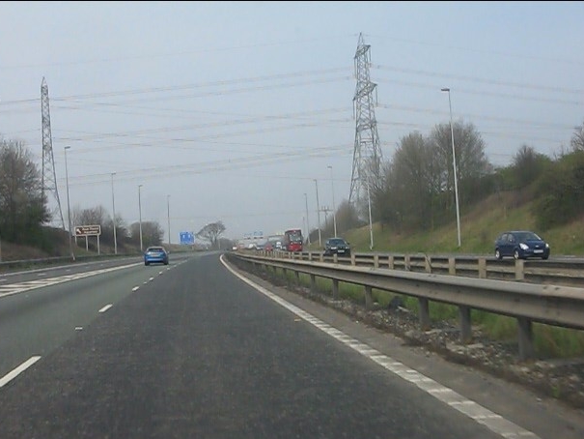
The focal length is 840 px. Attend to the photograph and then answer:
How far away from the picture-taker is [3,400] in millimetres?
8992

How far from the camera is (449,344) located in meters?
12.3

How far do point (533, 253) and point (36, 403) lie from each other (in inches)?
1188

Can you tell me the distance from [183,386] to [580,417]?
4.42 metres

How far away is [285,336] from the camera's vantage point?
1427cm

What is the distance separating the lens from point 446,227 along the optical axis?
70345mm

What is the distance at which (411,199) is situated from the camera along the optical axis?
74.0 metres

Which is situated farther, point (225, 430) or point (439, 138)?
point (439, 138)

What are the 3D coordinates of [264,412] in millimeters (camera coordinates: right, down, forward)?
(-270, 1861, 8071)

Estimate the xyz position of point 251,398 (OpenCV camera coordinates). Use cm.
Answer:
(-43, 188, 876)

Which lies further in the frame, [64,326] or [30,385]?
[64,326]

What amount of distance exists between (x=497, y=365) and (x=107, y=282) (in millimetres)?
28174

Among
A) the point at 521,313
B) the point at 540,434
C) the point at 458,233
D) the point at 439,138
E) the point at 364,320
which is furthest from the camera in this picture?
the point at 439,138

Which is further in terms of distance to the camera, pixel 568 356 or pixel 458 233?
pixel 458 233

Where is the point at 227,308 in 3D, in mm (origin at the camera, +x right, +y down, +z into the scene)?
(-1604, 2215, 20723)

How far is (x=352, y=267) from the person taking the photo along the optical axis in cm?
1829

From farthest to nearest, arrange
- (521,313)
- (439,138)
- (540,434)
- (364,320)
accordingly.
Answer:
(439,138) → (364,320) → (521,313) → (540,434)

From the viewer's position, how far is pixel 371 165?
6486 centimetres

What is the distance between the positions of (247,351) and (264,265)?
29.5m

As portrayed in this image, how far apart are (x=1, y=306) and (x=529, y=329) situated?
17.4 meters

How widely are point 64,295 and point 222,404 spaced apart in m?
20.2

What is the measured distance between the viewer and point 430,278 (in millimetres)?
12800

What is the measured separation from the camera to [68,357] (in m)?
12.4
